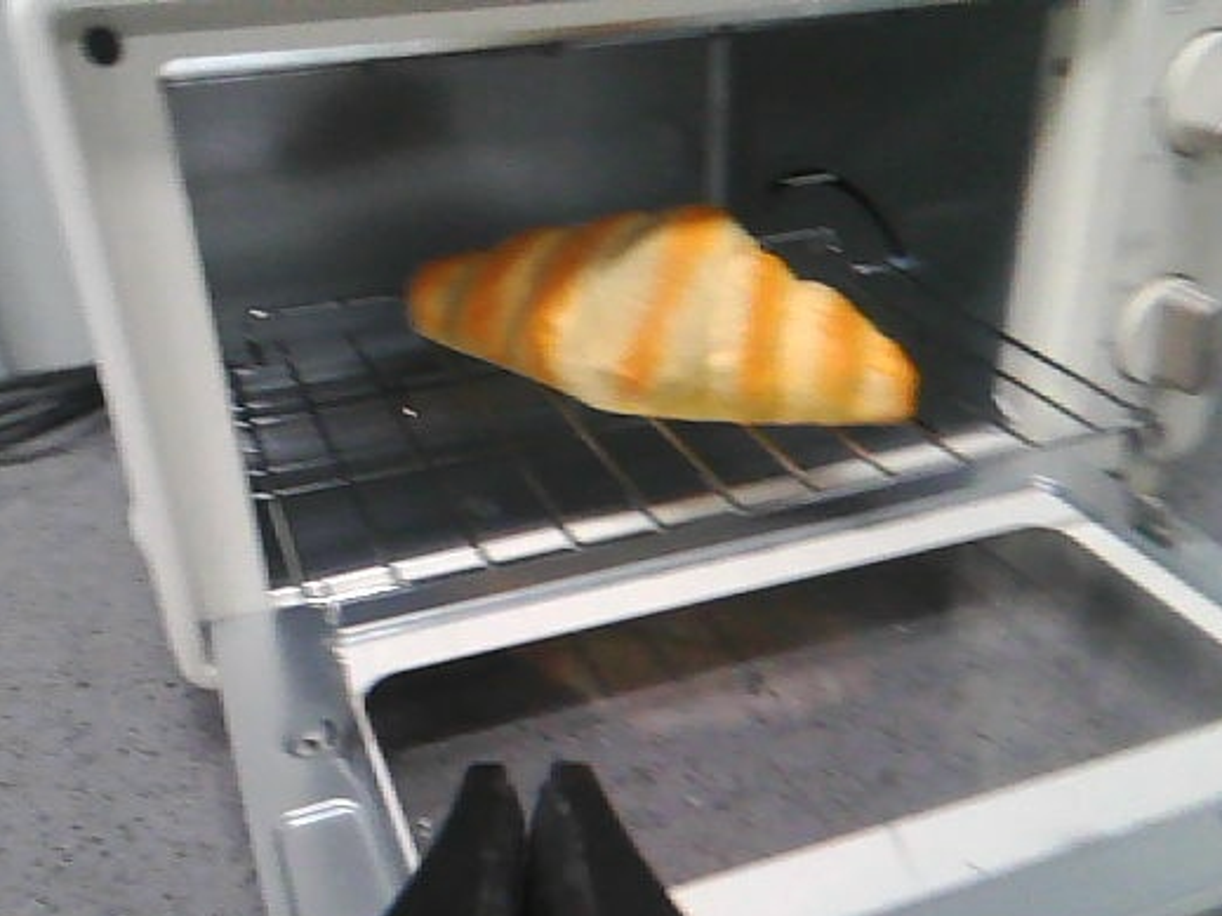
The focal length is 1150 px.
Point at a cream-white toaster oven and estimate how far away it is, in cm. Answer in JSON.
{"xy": [422, 563], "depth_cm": 33.3}
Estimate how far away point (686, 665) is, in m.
0.351
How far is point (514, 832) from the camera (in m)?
0.101
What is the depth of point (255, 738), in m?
0.273
